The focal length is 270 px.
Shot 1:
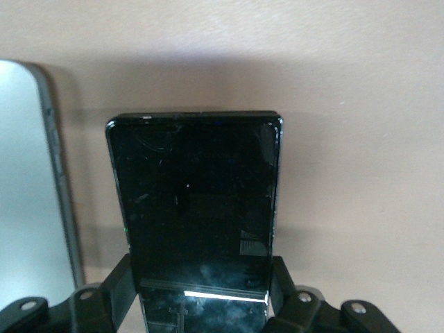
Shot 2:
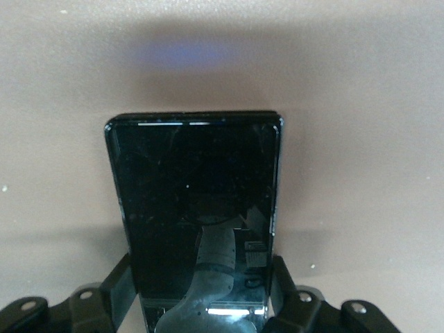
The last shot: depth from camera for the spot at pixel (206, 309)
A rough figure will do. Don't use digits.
Fourteen centimetres.
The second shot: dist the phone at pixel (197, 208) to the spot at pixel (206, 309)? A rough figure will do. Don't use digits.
Six centimetres.
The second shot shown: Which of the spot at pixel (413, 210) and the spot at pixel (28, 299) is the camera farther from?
The spot at pixel (413, 210).
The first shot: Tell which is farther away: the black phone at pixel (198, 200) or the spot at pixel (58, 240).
The spot at pixel (58, 240).
